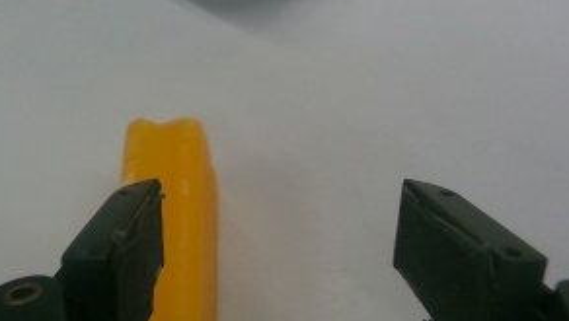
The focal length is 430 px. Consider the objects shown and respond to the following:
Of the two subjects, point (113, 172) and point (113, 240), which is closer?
point (113, 240)

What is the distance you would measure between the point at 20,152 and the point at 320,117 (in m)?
0.170

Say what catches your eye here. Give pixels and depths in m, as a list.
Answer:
- orange bar [174,162]: 0.147 m

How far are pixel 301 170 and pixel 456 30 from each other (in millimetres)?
134

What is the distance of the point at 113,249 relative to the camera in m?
0.066

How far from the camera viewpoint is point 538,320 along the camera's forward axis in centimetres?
6.9

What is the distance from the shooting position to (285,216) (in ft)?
0.701

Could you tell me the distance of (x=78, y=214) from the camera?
8.29 inches

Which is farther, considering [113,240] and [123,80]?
[123,80]

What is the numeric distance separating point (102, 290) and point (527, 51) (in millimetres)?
275

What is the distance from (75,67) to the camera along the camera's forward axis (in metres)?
0.252

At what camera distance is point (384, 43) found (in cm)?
26.4

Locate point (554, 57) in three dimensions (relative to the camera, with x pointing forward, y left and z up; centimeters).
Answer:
(26.3, -15.5, 5.9)

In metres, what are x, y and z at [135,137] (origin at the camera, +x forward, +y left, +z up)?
(0.151, 0.055, 0.009)

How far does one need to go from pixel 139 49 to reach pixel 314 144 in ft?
0.410

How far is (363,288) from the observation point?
20.0cm

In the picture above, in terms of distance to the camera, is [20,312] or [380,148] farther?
[380,148]

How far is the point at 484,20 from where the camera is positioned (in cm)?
27.4
